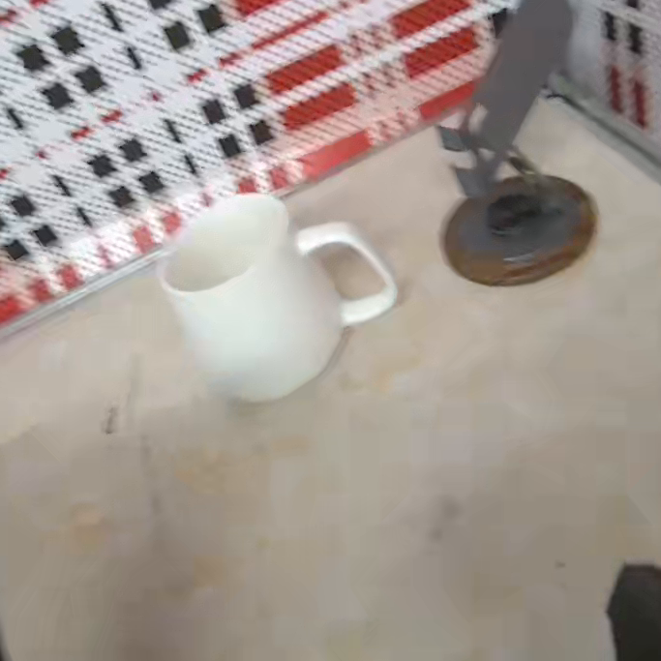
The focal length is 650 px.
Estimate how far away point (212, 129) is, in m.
0.577
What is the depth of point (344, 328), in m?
0.398
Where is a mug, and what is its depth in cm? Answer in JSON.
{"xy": [263, 315], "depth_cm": 34.8}
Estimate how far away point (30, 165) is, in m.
0.562
